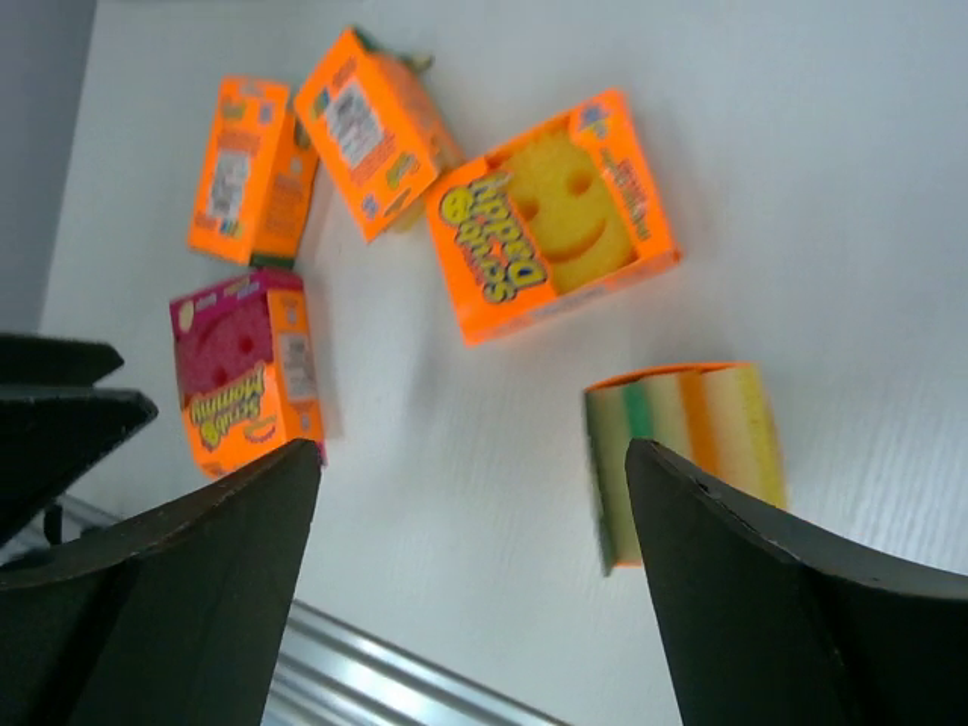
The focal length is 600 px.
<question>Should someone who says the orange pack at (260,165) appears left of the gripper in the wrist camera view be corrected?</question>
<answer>no</answer>
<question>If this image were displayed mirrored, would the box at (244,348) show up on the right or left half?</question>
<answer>right</answer>
